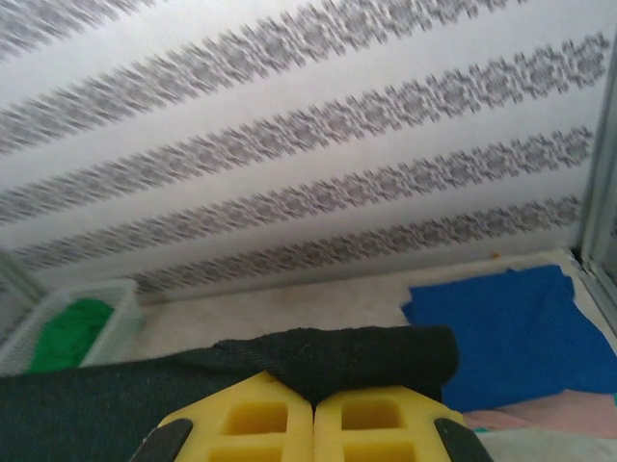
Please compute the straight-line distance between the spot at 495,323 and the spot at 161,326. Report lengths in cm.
69.2 cm.

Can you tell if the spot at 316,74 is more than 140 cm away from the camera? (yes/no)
No.

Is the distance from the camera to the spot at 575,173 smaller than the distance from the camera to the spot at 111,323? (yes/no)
Yes.

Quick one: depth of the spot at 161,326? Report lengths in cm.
86.6 cm.

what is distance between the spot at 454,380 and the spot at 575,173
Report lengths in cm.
40.9 cm.

